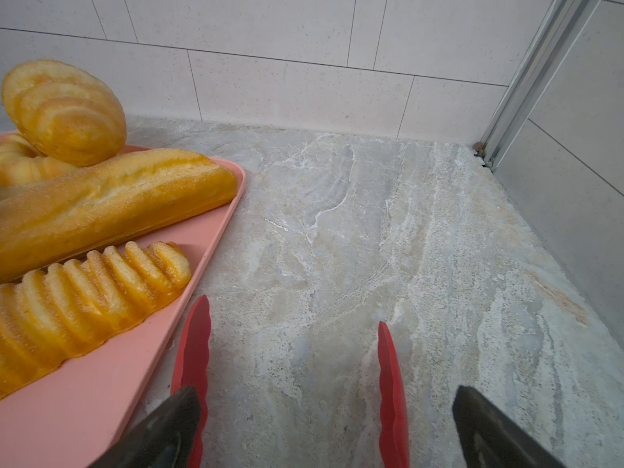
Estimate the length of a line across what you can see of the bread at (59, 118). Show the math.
True size ≈ 6.9 cm
Endpoints: (43, 152), (84, 70)
Size in pixels = √((84 − 43)² + (152 − 70)²) = 92 px
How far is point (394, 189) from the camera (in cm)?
31.0
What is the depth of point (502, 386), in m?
0.175
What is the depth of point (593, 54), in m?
0.291
